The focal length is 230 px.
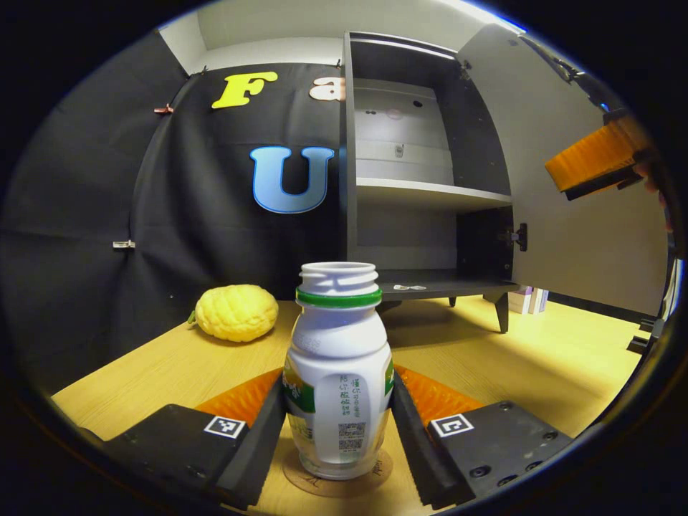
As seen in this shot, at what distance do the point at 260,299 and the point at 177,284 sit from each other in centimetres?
54.3

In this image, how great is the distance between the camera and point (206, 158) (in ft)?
2.297

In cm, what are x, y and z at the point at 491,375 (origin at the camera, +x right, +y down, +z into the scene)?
(25.0, 22.3, 27.8)

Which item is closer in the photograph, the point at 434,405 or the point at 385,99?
the point at 434,405

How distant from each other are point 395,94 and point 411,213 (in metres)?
0.553

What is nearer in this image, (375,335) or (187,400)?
(375,335)

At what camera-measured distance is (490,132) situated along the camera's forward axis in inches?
16.00

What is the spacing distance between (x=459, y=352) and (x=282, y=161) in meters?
0.856

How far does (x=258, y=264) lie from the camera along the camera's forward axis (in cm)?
76.7

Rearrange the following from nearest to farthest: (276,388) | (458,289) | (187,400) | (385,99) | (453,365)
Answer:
(276,388) < (187,400) < (453,365) < (458,289) < (385,99)

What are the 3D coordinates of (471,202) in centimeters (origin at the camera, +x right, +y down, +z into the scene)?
(27.7, -13.6, 42.8)

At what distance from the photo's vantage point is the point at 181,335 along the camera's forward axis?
397 millimetres

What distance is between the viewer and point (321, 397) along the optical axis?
0.086 metres

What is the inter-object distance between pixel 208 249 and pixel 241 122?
602 millimetres

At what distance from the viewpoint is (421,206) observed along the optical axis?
539 millimetres

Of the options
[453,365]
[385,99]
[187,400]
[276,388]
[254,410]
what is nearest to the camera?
[254,410]

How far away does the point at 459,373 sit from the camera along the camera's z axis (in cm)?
30.6

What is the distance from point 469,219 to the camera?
57.4 centimetres

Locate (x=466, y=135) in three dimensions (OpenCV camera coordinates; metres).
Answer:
(0.371, -0.417, 0.527)

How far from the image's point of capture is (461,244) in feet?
2.057

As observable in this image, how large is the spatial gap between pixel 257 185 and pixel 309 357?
2.614ft

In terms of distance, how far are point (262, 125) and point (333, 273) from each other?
0.944 m

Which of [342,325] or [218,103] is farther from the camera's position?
[218,103]
